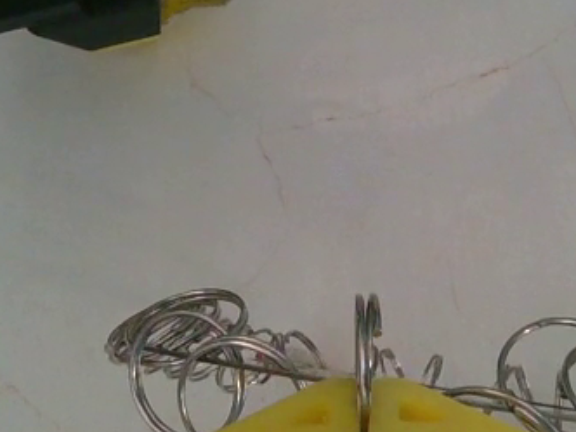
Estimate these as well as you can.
Question: From this vantage point, how far off is the surface at (314, 391)? Roughly is fine.
Answer: Its depth is about 3 inches.

Question: What distance is the surface at (16, 387) from the camera at? Roughly is fine.
Answer: Approximately 13 inches.

Question: camera to the surface at (294, 120) distance pls
Roughly is fine.
Answer: 12 inches.

Question: please estimate depth for the surface at (554, 384)
Roughly is fine.
Answer: Looks like 10 inches.

Question: Give the depth of the surface at (56, 0) relative to the camera. Roughly is fine.
Answer: Depth: 10 inches.

